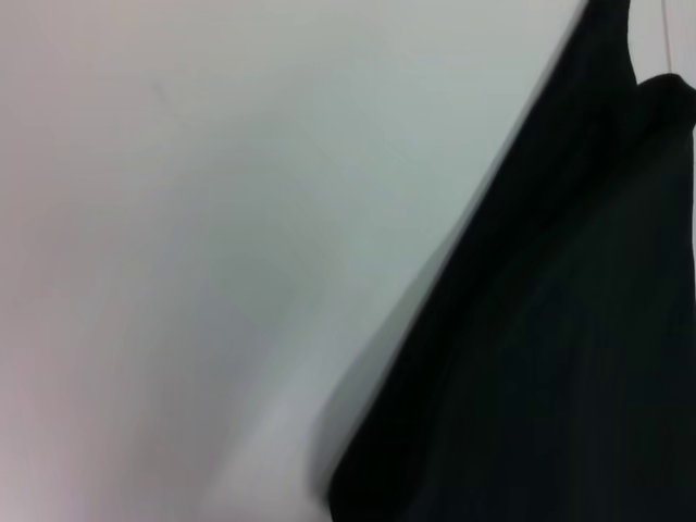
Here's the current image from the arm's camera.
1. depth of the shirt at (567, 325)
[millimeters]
231 mm
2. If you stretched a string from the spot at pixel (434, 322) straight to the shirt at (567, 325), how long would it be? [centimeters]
7 cm
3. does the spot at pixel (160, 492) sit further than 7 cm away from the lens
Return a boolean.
true
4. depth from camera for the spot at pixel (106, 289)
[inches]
4 in
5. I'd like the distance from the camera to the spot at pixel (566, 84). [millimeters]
237 mm
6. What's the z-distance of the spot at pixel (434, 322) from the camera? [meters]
0.19 m
